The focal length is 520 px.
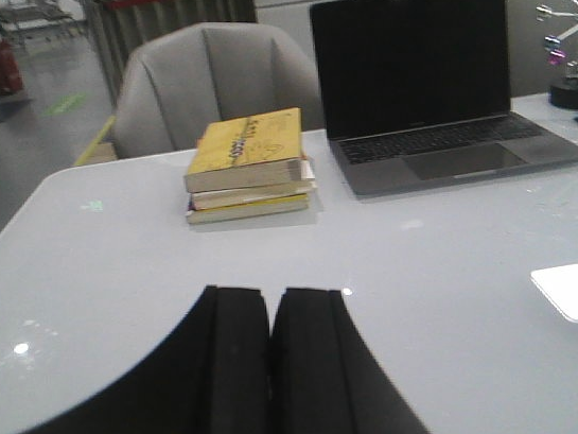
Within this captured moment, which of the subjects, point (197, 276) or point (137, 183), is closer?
point (197, 276)

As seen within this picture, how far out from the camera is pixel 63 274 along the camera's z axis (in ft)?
1.91

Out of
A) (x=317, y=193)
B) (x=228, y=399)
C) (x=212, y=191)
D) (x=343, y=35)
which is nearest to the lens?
(x=228, y=399)

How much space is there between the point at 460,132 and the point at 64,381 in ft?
2.06

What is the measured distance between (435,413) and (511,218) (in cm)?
28.7

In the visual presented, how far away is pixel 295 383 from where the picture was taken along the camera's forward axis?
0.271 ft

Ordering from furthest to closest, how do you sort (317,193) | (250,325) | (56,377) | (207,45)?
(207,45)
(317,193)
(56,377)
(250,325)

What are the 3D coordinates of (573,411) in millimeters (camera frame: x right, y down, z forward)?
(183, 125, 347)

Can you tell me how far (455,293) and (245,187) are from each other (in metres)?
0.28

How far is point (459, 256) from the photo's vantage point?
0.52 metres

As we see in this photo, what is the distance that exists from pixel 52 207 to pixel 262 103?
0.55 metres

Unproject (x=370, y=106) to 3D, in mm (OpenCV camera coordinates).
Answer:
(128, -173, 818)

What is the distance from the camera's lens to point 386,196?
0.65m

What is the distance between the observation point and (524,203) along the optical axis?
594 mm

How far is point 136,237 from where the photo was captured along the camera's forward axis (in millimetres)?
638

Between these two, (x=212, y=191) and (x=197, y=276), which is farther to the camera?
(x=212, y=191)

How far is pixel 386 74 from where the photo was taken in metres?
0.80

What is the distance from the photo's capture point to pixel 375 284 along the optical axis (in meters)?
0.49

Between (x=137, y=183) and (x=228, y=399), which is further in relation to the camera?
(x=137, y=183)

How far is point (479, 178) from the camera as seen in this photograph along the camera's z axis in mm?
660

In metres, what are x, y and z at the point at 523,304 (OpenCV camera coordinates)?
(0.195, 0.072, 0.444)

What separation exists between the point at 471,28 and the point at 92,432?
84.9cm

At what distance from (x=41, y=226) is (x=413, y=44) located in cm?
59.8
